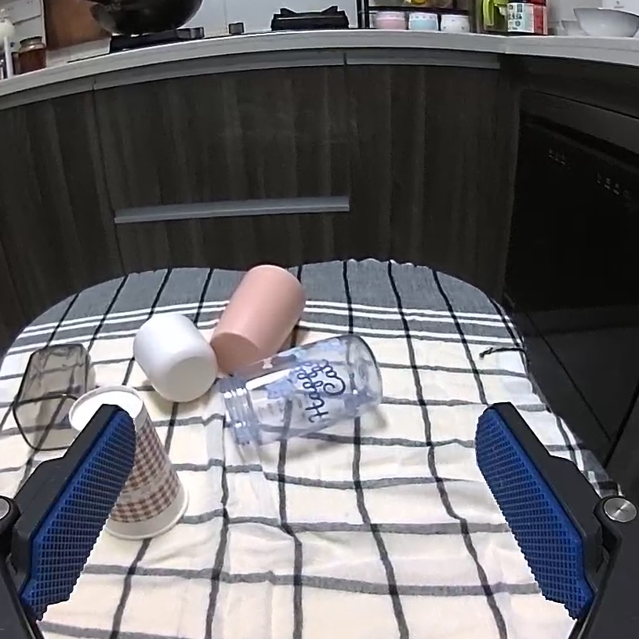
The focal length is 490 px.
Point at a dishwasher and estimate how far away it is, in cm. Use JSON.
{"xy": [604, 183], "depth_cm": 67.5}
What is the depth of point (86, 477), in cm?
8.3
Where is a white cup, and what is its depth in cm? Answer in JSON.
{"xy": [173, 353], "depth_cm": 40.5}
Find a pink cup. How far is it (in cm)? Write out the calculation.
Pixel: (260, 314)
Edge pixels: (227, 305), (286, 339)
Span in pixels = sqrt((286 - 227)^2 + (339 - 305)^2) = 68 px
Real span ≈ 6.6 cm
Depth = focal length * real span / span in pixels = 490 * 6.6 / 68 = 47.6 cm
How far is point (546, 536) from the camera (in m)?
0.072
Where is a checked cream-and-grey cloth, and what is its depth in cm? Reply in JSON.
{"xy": [343, 594], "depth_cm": 25.0}
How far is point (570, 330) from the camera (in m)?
0.831
